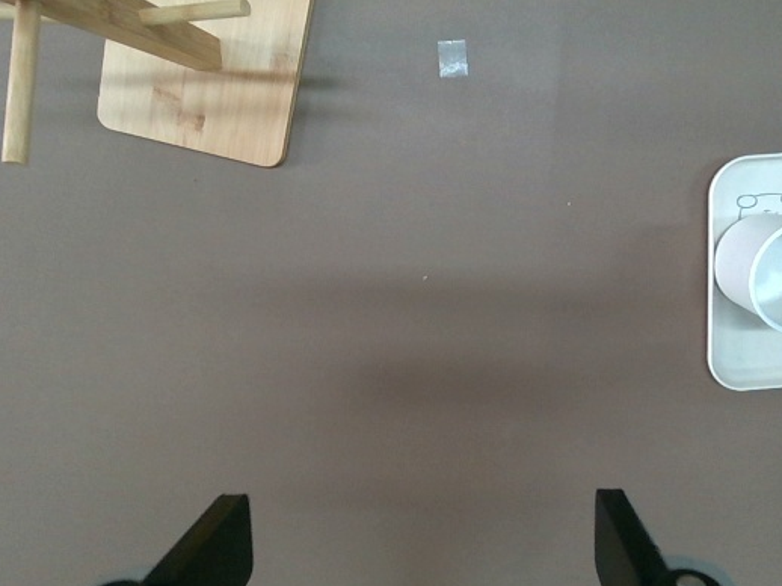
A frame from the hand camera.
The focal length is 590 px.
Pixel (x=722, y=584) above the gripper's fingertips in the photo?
No.
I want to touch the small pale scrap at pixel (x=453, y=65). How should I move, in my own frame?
Relative to the jaws and in their own frame, the small pale scrap at pixel (x=453, y=65) is 0.001 m to the right, 0.220 m up and 0.359 m forward.
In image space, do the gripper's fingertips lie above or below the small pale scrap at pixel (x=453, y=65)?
In the image, the gripper's fingertips are below the small pale scrap at pixel (x=453, y=65).
